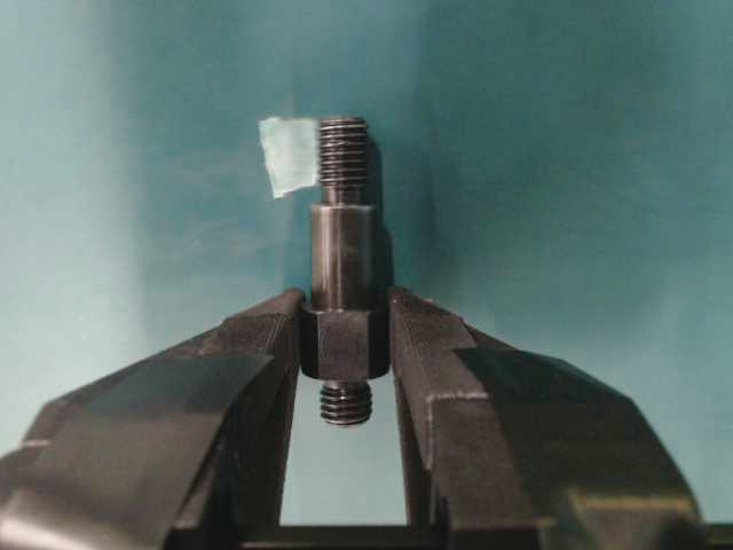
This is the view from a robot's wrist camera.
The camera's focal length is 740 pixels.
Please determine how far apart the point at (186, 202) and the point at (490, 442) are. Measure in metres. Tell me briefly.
Roughly 0.098m.
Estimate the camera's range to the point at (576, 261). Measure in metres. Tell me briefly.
The point at (576, 261) sits about 0.160m away.
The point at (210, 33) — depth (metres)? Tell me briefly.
It's about 0.142m away.
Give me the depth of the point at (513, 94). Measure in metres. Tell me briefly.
About 0.148m.
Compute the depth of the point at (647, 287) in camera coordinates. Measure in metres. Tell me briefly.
It's roughly 0.162m from the lens.
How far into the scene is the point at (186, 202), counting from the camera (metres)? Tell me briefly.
0.151m, roughly.
